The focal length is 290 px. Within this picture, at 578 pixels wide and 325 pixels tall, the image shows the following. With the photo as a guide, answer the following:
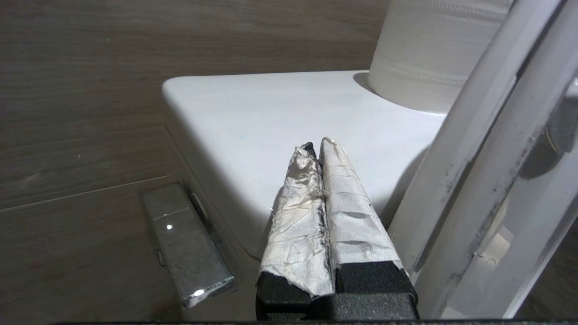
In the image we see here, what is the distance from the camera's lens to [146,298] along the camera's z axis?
20.97 inches

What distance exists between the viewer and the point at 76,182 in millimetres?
359

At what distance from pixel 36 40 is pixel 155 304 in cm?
47.0

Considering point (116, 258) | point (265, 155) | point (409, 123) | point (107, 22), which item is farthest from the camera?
point (116, 258)

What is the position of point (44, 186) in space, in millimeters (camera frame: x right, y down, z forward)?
(-289, 24, 344)

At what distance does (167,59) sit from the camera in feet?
1.13

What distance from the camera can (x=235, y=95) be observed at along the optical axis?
23.0cm

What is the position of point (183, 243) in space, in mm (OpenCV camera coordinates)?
(-60, 44, 166)

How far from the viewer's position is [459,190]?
4.57 inches

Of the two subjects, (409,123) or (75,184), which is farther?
(75,184)

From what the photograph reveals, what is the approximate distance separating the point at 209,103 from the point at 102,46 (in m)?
0.19

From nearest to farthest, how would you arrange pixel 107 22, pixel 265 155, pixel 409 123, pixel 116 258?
1. pixel 265 155
2. pixel 409 123
3. pixel 107 22
4. pixel 116 258

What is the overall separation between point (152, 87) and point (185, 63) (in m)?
0.05

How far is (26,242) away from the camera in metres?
0.37

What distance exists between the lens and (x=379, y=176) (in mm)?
158

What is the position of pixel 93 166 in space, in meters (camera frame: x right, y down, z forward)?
(-0.241, 0.001, 0.359)

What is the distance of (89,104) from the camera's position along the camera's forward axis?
326 millimetres

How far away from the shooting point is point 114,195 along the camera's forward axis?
393 mm

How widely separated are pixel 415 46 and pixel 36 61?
1.167ft

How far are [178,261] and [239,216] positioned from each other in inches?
1.78

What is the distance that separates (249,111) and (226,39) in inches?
8.05

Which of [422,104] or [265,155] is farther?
[422,104]
